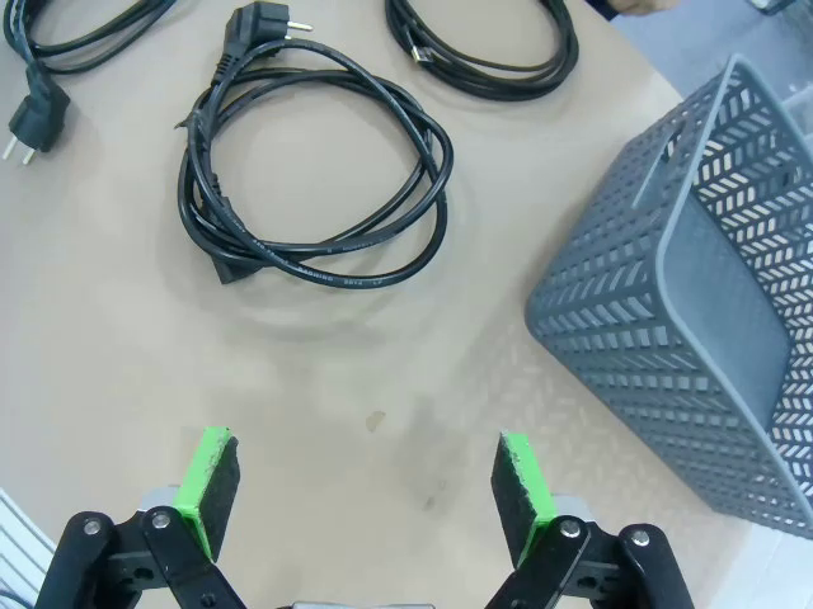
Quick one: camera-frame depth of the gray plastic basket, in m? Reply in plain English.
That's 0.316 meters.

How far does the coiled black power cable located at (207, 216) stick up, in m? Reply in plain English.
Its top is 0.034 meters up.

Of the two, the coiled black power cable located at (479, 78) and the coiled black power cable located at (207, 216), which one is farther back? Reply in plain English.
It's the coiled black power cable located at (479, 78).

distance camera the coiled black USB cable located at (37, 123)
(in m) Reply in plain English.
Around 0.189 meters.

